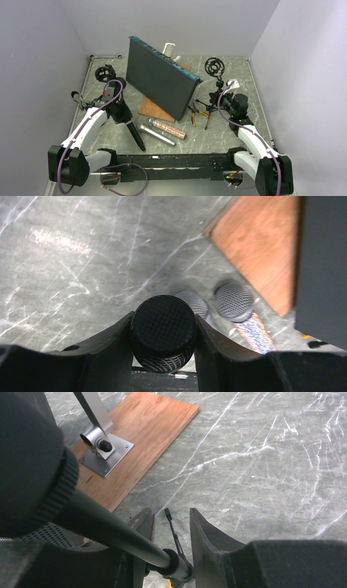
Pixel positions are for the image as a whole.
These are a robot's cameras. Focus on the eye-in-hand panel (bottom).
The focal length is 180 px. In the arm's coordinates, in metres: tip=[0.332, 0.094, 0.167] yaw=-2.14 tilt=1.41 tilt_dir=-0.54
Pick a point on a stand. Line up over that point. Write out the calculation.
Stand: at (107, 528)
Where the gripper would land: (192, 550)
Gap right in the image ≈ 0.000 m
Gap up in the image ≈ -0.043 m (as if seen from straight overhead; perspective puts the point's pixel above the landing spot)
Image right, in the arm's axes = (cos(yaw), sin(yaw)) = (cos(-2.14), sin(-2.14)) = (-0.539, -0.842)
Image up, in the arm's axes = (-sin(yaw), cos(yaw)) = (0.842, -0.539)
Move = gap right · image right + gap up · image up = 0.000 · (-0.539, -0.842) + (-0.043) · (0.842, -0.539) = (-0.036, 0.023) m
New position = tip + move = (0.332, 0.094) + (-0.036, 0.023) = (0.296, 0.117) m
Length of the move = √((-0.036)² + 0.023²) = 0.043 m
Lined up to begin with (within 0.02 m)? 0.043 ≥ 0.02, so no
